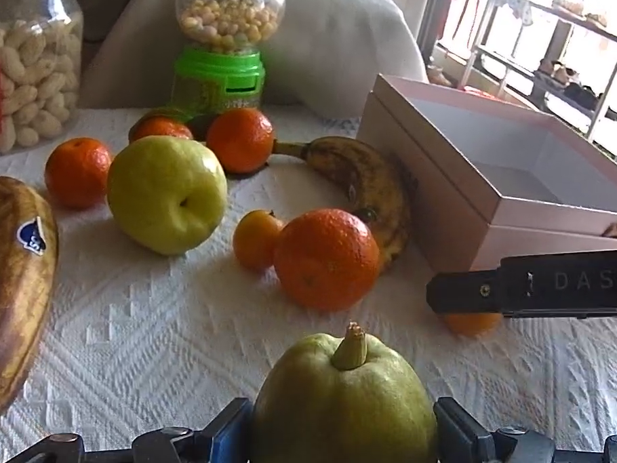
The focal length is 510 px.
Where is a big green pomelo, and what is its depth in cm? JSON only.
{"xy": [344, 425], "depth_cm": 11.2}
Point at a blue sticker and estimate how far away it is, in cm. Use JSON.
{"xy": [31, 238], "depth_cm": 18.4}
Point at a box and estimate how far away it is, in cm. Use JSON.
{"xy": [475, 217], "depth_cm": 24.9}
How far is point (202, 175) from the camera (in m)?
0.229
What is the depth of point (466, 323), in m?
0.248
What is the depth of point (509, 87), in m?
2.629
